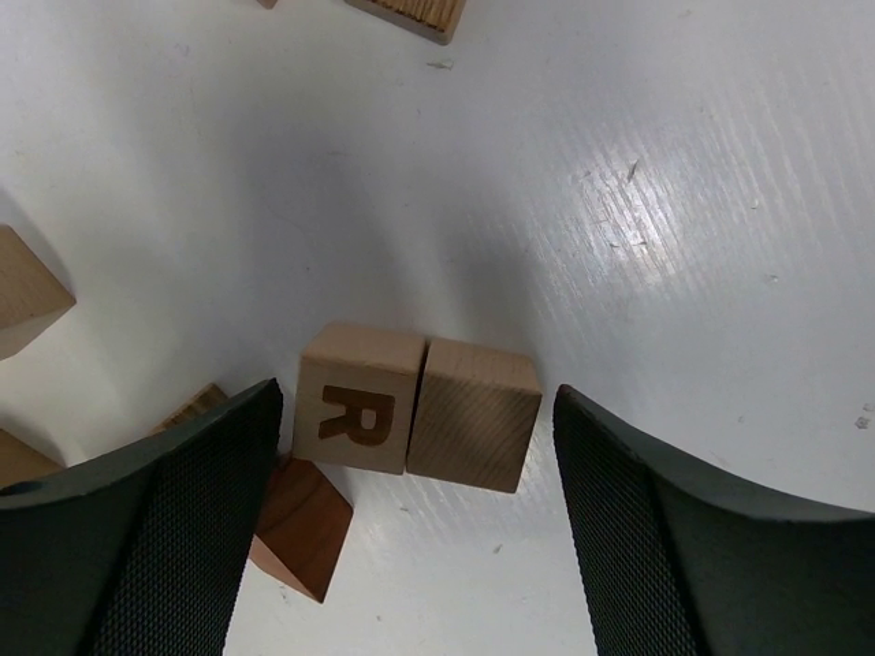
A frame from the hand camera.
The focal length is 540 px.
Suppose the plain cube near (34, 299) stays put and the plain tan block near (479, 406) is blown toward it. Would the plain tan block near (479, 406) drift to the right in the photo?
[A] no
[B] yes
A
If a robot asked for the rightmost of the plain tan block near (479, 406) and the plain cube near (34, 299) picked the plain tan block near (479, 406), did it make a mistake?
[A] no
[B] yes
A
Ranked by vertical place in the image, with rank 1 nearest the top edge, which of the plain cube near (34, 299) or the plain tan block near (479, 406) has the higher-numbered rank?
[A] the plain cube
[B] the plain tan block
B
